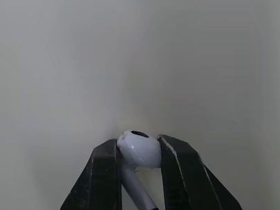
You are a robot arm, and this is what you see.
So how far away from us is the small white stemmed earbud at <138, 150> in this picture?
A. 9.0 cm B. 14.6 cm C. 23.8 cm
A.
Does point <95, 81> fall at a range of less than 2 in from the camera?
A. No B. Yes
A.
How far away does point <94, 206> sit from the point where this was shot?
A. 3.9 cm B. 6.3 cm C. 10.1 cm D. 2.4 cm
B.
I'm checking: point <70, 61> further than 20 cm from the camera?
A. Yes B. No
B.
